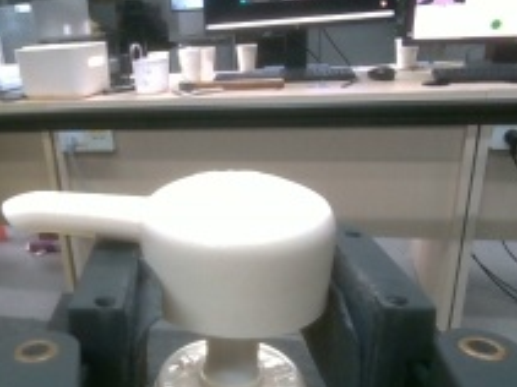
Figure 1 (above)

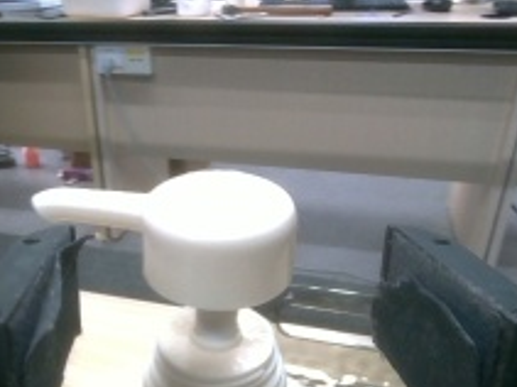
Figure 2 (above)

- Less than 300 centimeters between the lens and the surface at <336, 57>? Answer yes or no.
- yes
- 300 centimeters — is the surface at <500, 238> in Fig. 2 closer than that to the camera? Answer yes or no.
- yes
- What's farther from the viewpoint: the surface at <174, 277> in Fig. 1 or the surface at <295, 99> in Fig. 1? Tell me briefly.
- Looks like the surface at <295, 99> in Fig. 1.
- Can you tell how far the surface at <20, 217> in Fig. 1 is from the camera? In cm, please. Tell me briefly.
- Roughly 9.6 centimeters.
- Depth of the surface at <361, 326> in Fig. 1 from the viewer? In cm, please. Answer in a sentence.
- Its depth is about 8.1 centimeters.
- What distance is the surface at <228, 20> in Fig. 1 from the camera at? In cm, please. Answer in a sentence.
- Its depth is about 172.9 centimeters.
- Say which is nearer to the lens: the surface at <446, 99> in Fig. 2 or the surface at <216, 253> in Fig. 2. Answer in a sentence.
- I'd say the surface at <216, 253> in Fig. 2.
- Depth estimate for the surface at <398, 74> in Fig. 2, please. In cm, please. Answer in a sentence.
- The depth is 133.9 centimeters.
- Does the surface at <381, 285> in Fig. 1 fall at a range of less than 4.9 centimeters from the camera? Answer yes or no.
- no
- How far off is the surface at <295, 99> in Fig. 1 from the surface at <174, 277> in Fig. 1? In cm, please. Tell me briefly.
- About 98.9 centimeters, straight-line.
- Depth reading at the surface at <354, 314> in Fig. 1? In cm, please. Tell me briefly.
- 8.4 centimeters from the camera.
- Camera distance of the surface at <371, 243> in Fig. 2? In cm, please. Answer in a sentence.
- It's roughly 186.0 centimeters from the lens.
